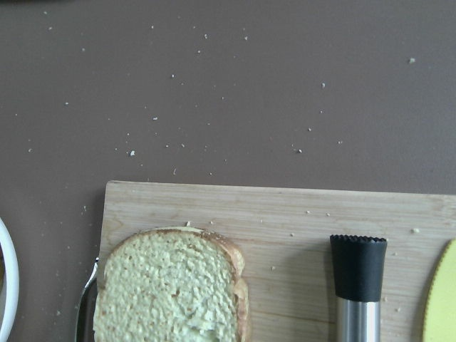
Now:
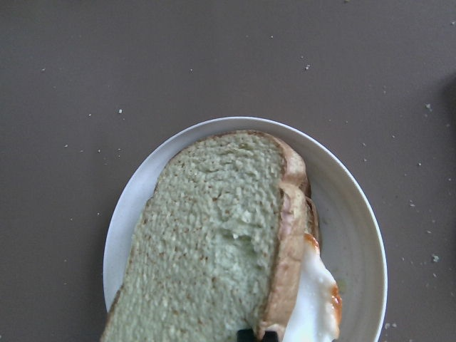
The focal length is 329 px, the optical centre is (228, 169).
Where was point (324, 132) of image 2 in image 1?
[25, 205]
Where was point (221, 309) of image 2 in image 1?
out of view
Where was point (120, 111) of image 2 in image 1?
out of view
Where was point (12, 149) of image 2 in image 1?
out of view
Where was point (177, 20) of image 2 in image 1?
out of view
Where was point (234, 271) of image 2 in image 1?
out of view
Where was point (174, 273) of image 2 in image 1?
out of view
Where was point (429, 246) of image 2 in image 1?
[57, 304]
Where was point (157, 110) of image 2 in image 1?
out of view
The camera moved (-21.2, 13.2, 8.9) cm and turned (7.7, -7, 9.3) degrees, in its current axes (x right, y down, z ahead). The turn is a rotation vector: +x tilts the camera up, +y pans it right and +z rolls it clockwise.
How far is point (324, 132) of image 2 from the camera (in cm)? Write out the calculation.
Match in image 1: (25, 205)
Lens distortion: small
Without the rotation = (25, 205) rotated by (-7.7, 7, -9.3) degrees = (83, 275)
Shift in x = 83 - 324 = -241 px
Pixels from centre = 83 - 228 = -145 px
Depth = (focal length · move right - pixels from centre · move ahead) / shift = (329 · (-21.2) - (-145) · 8.9) / (-241) = (-6974.8 - (-1290.5)) / (-241) = -5684.3 / (-241) = 23.6 cm
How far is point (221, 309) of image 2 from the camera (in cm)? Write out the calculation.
Match in image 1: out of view, so can't triangulate
Depth ≈ 15.1 cm
